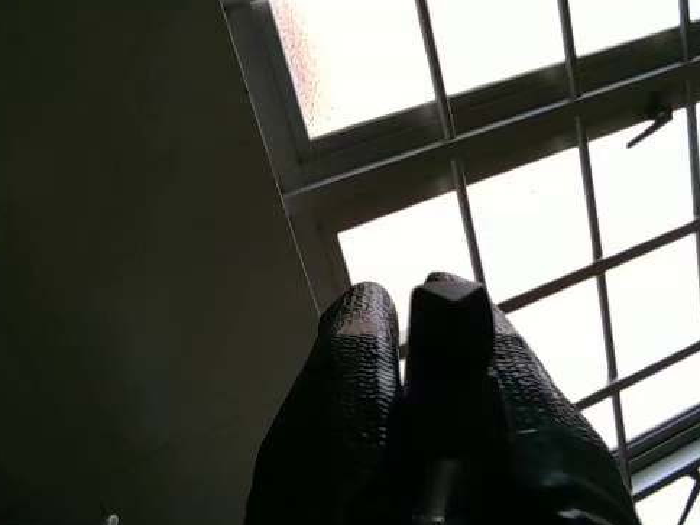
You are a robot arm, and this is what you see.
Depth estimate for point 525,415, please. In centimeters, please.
6.4 cm
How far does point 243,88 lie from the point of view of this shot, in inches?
17.9 in
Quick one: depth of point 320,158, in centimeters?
58.2 cm
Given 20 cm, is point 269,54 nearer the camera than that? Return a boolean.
False
